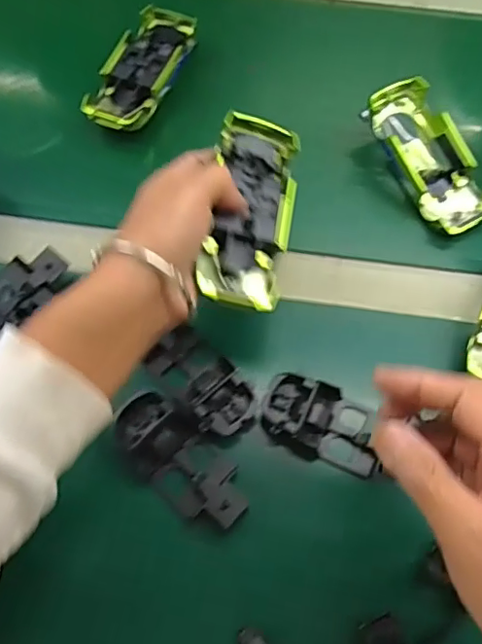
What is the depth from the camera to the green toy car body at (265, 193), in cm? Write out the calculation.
Edge pixels: (265, 119), (231, 304)
True span across the line of sight ≈ 12.5 cm
Span in the image = sqrt((265 - 231)^2 + (304 - 119)^2) = 188 px
Focal length ≈ 550 px
Depth = focal length * true span / span in the image = 550 * 12.5 / 188 = 36.6 cm
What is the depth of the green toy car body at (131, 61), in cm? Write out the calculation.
Edge pixels: (178, 13), (103, 127)
True span across the line of sight ≈ 12.4 cm
Span in the image = sqrt((178 - 103)^2 + (127 - 13)^2) = 136 px
Depth = focal length * true span / span in the image = 550 * 12.4 / 136 = 50.1 cm
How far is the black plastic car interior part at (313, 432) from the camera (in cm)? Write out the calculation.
Edge pixels: (259, 420), (380, 462)
True span across the line of sight ≈ 8.5 cm
Span in the image = sqrt((380 - 259)^2 + (462 - 420)^2) = 128 px
Depth = focal length * true span / span in the image = 550 * 8.5 / 128 = 36.5 cm
